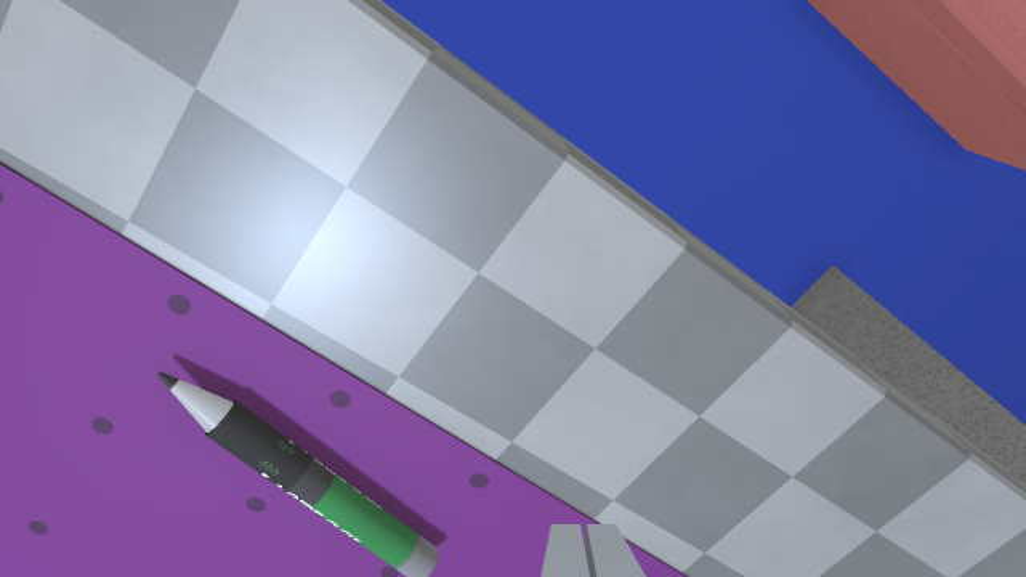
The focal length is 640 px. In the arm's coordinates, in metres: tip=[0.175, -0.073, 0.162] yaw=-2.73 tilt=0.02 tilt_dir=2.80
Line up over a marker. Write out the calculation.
Marker: pixel (305, 478)
Spot straight below the gripper: (540, 259)
Offset right in the image: about -0.078 m
Offset up in the image: about -0.072 m
Image right, in the arm's axes = (cos(yaw), sin(yaw)) = (cos(-2.73), sin(-2.73)) = (-0.916, -0.400)
Image up, in the arm's axes = (-sin(yaw), cos(yaw)) = (0.400, -0.916)
Move = offset right * image right + offset up * image up = -0.078 * (-0.916, -0.400) + (-0.072) * (0.400, -0.916) = (0.043, 0.097) m
Target = tip + move = (0.175, -0.073) + (0.043, 0.097) = (0.218, 0.024) m
Distance to move = sqrt(0.043^2 + 0.097^2) = 0.106 m
Lined up before moving (within 0.02 m)? 0.106 >= 0.02, so no
